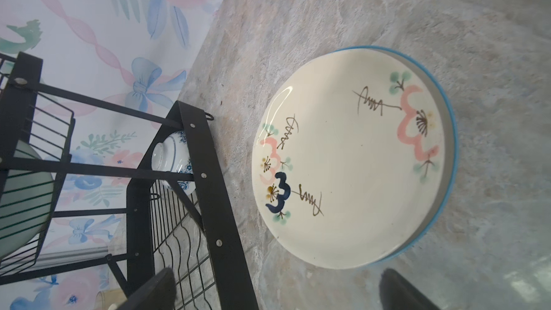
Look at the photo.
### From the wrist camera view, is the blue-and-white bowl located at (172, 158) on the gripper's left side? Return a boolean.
true

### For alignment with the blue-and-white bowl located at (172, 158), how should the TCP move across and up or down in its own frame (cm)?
Shift 16.9 cm left and 6.3 cm down.

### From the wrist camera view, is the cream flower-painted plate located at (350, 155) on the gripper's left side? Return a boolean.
false

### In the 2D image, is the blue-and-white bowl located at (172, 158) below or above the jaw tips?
The blue-and-white bowl located at (172, 158) appears above the jaw tips in the 2D image.

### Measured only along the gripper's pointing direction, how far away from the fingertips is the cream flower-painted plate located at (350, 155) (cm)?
12.8 cm.

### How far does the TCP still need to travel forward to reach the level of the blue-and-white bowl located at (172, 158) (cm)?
Still 24.8 cm.

